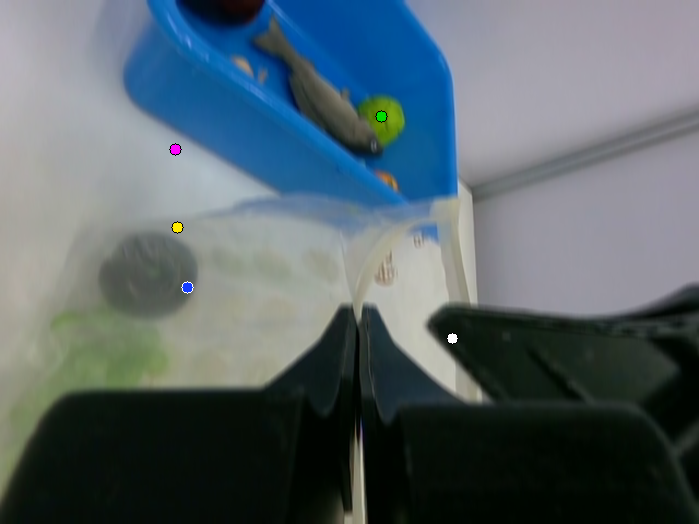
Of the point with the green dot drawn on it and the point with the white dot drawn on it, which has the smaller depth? the point with the white dot drawn on it
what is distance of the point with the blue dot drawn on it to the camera roughly 13.4 inches
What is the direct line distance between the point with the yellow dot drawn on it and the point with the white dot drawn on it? roughly 11.1 inches
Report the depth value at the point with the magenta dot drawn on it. roughly 15.3 inches
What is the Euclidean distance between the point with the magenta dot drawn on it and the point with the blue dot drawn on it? roughly 5.4 inches
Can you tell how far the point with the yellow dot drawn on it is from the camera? roughly 14.3 inches
